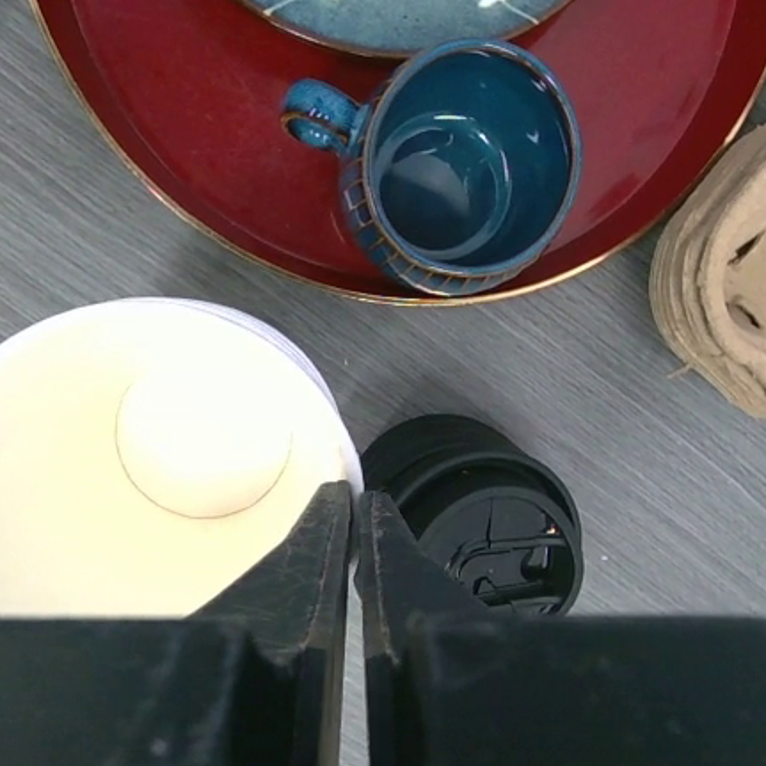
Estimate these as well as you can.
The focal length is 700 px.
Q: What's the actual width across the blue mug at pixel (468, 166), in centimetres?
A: Approximately 8.2 centimetres.
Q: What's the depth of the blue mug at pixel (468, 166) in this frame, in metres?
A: Approximately 0.287 metres.
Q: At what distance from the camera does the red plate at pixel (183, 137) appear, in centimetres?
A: Approximately 27.5 centimetres.
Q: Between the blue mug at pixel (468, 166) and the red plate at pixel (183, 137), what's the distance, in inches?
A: Approximately 4.5 inches.
